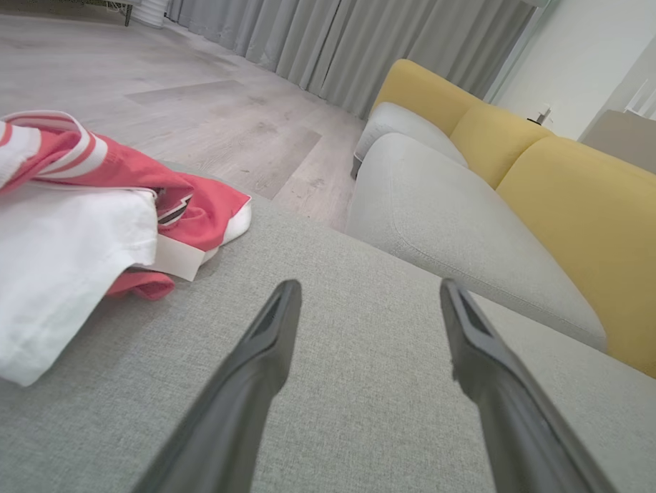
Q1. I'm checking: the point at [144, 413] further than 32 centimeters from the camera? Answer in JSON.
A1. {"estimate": false}

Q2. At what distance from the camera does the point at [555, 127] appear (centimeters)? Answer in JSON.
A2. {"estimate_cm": 189.0}

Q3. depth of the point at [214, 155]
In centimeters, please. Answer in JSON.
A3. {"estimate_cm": 141.2}

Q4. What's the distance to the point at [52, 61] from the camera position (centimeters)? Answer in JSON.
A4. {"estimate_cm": 151.4}

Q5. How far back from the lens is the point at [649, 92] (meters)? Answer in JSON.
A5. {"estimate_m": 1.430}

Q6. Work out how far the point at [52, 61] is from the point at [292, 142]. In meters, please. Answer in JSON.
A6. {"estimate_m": 1.034}

